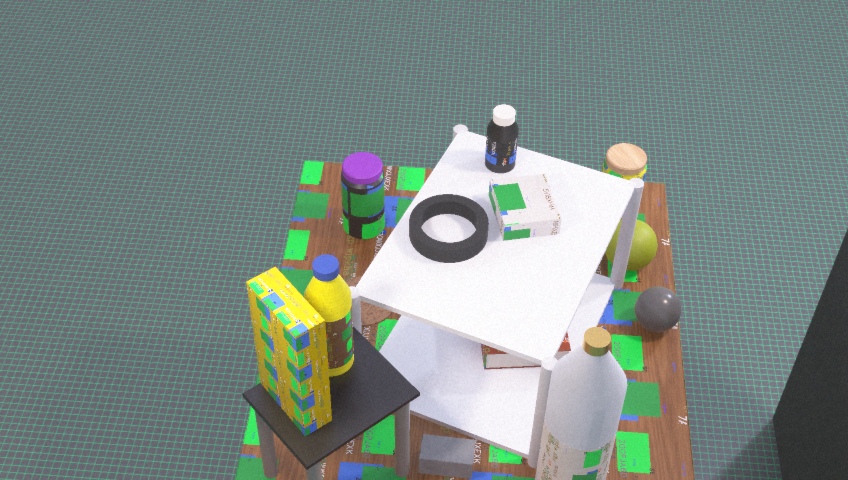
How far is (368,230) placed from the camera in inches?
70.94

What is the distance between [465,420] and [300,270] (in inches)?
14.63

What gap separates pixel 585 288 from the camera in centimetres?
147.6

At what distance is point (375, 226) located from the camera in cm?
180.3

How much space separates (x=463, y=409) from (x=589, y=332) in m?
0.345

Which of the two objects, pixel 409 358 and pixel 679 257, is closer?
pixel 409 358

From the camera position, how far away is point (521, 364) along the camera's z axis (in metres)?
1.638

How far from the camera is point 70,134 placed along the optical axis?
9.688ft

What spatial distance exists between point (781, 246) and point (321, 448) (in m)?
1.685

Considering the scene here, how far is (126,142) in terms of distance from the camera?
2.935 m

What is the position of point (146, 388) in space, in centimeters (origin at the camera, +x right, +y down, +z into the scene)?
(-57.3, 30.7, 240.5)

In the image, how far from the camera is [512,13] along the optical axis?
10.989 ft

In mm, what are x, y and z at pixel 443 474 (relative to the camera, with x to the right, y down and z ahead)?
(25, 307, 1522)

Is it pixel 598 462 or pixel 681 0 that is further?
pixel 681 0

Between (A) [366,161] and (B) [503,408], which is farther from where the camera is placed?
(A) [366,161]

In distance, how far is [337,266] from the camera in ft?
4.307

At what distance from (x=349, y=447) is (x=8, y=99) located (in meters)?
1.901
